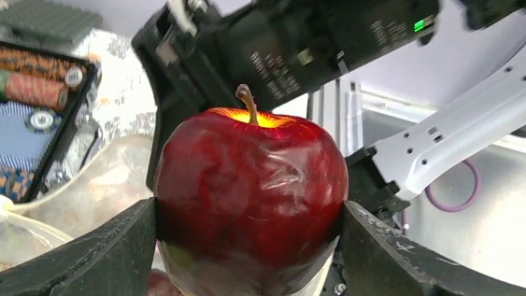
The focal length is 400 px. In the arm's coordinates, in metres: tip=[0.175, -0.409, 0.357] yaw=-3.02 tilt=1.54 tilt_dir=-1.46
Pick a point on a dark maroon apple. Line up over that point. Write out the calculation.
Dark maroon apple: pixel (252, 174)
Spot straight below the gripper: (247, 210)
Gap right in the image ≈ -0.003 m
Gap up in the image ≈ -0.004 m
Image right, in the arm's axes = (cos(yaw), sin(yaw)) = (cos(-3.02), sin(-3.02)) = (-0.993, -0.121)
Image up, in the arm's axes = (-sin(yaw), cos(yaw)) = (0.121, -0.993)
Move = gap right × image right + gap up × image up = -0.003 × (-0.993, -0.121) + (-0.004) × (0.121, -0.993) = (0.002, 0.004) m
New position = tip + move = (0.175, -0.409) + (0.002, 0.004) = (0.177, -0.405) m
Length of the move = √(0.002² + 0.004²) = 0.004 m
Lined up already (within 0.02 m)? 0.004 < 0.02, so yes
